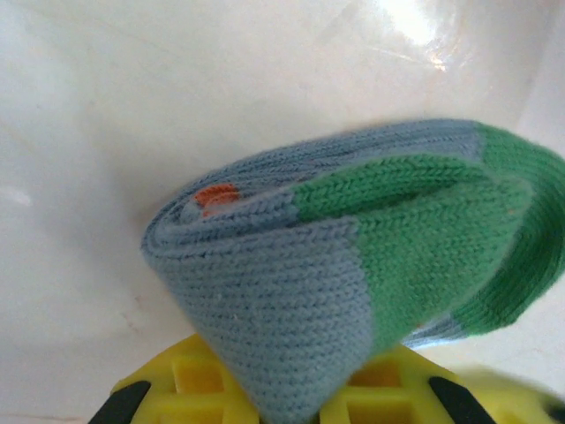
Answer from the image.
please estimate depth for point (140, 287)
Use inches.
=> 3.2
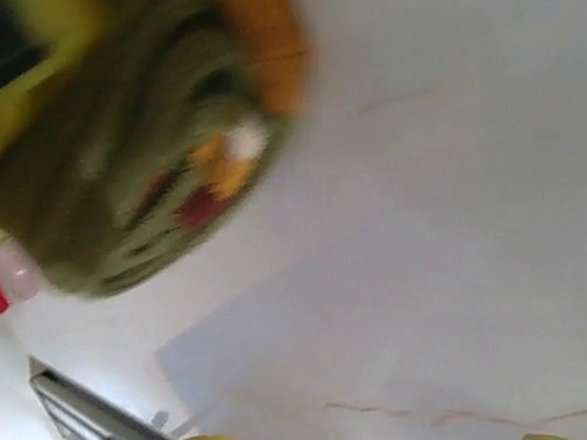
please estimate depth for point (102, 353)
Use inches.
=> 15.1
